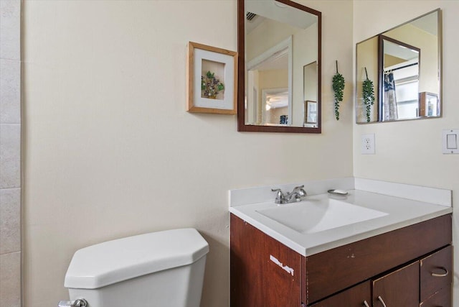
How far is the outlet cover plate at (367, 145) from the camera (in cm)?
139.2
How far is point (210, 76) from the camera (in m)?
1.031
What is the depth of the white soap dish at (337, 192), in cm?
130.2
